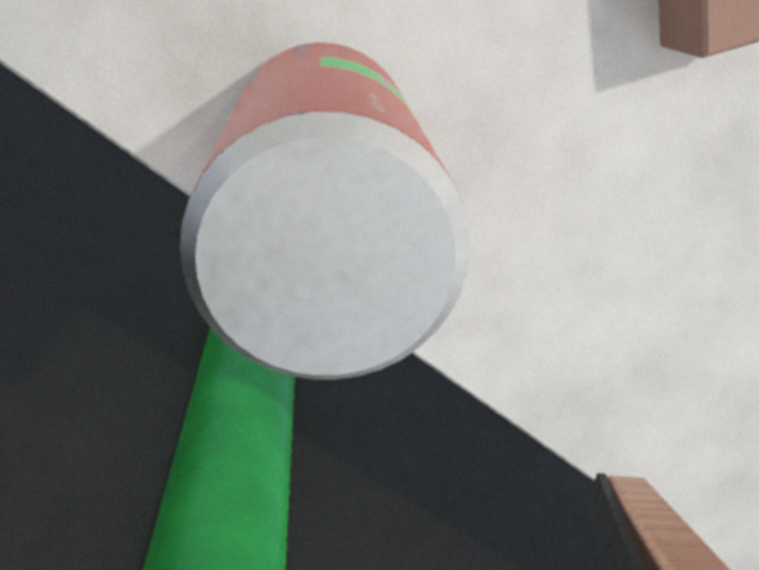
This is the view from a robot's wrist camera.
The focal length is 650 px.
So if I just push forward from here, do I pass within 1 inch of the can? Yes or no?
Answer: Yes
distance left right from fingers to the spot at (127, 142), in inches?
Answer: left: 3.2
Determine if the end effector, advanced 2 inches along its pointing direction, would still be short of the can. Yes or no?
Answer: Yes
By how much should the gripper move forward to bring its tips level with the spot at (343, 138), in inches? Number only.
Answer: 2.4
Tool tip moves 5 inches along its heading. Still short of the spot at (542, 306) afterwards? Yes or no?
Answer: Yes
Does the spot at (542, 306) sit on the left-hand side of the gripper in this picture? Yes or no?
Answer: No
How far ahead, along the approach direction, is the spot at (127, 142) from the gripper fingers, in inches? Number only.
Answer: 7.0
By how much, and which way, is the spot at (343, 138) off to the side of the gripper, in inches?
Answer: right: 0.3
